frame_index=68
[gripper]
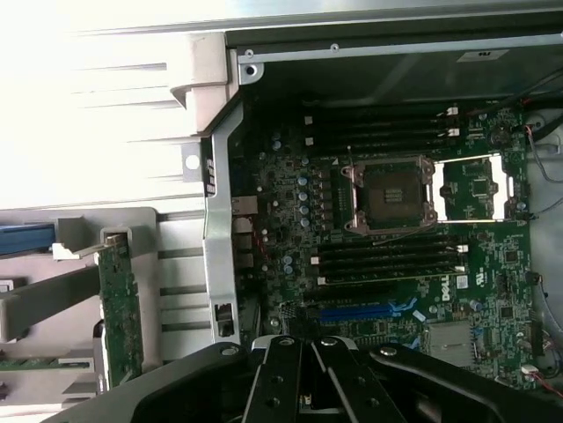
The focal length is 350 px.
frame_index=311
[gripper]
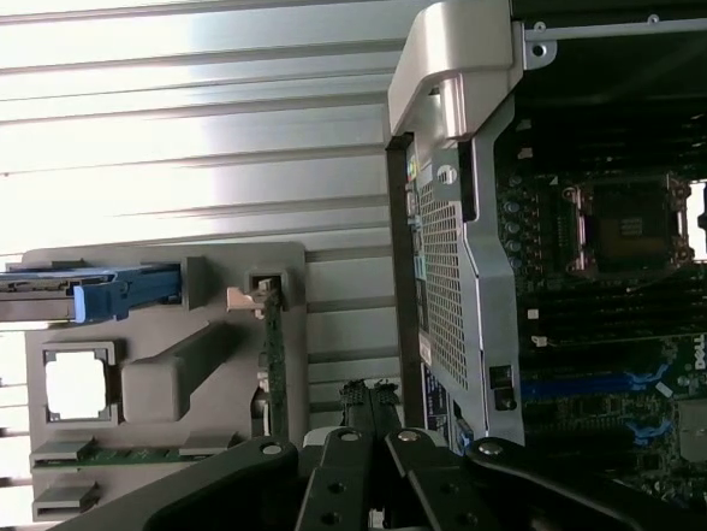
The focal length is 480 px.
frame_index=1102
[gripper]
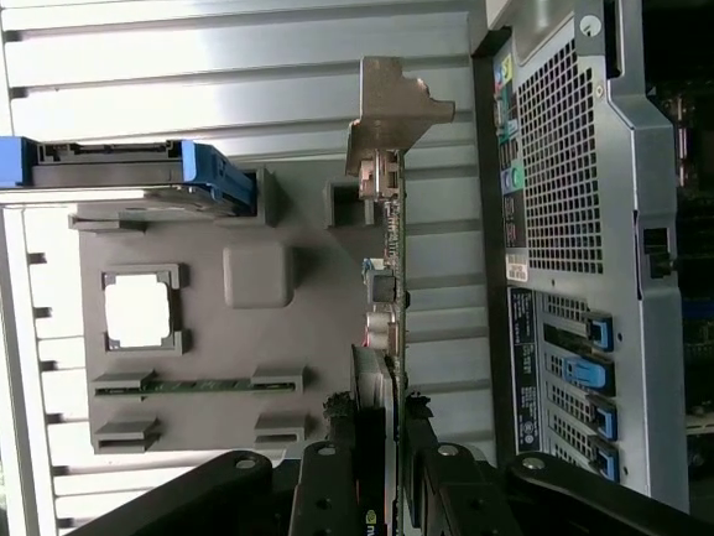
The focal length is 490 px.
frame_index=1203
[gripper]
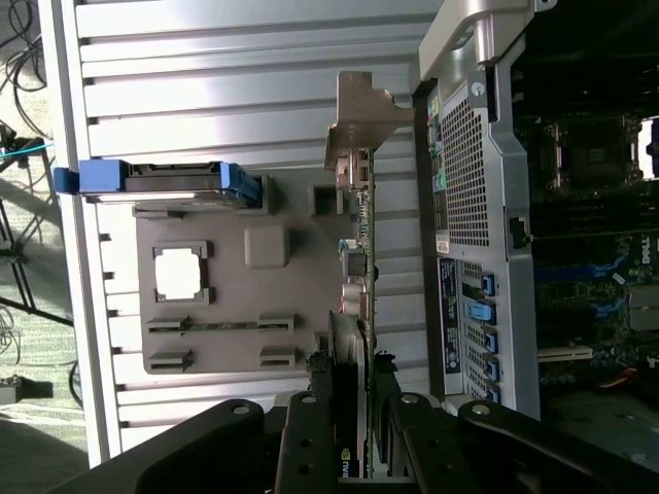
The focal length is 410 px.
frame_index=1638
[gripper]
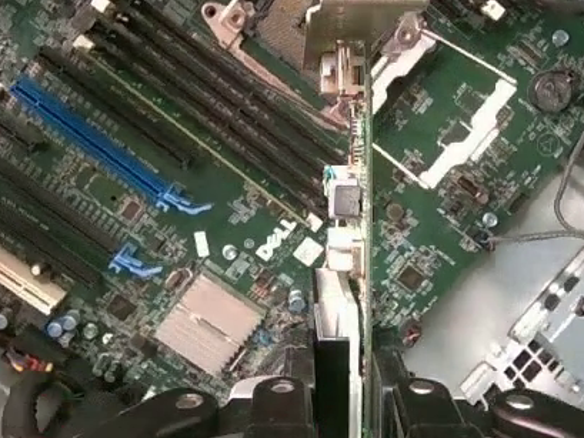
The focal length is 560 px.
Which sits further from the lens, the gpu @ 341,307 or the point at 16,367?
point at 16,367

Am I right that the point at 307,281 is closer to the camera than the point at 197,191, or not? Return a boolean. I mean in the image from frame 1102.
False

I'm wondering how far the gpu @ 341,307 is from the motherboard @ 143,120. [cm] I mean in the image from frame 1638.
17.6

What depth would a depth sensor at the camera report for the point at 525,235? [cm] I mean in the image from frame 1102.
30.6

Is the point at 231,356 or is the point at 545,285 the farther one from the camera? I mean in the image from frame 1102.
point at 231,356

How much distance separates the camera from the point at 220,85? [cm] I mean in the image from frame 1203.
41.1

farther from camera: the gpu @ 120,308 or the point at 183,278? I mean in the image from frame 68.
point at 183,278

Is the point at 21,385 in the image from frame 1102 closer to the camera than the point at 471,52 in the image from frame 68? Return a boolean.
False

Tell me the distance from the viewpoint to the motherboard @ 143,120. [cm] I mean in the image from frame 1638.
28.3

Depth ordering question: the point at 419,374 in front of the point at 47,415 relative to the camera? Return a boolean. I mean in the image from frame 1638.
False

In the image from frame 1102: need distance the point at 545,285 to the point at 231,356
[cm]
21.6

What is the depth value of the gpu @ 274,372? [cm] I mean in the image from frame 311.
30.1

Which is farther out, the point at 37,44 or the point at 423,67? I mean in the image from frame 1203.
point at 37,44

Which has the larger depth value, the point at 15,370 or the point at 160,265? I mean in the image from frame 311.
point at 15,370

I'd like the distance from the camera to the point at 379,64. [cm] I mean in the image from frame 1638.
27.4

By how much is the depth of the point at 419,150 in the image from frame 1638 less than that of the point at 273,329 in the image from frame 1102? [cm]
5.8

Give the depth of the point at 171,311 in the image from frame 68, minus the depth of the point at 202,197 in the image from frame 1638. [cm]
7.5

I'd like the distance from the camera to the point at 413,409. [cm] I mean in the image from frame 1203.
10.1

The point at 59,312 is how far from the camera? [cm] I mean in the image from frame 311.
21.3

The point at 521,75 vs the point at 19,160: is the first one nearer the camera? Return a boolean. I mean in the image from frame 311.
True

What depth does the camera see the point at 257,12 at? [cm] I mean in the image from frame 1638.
27.1

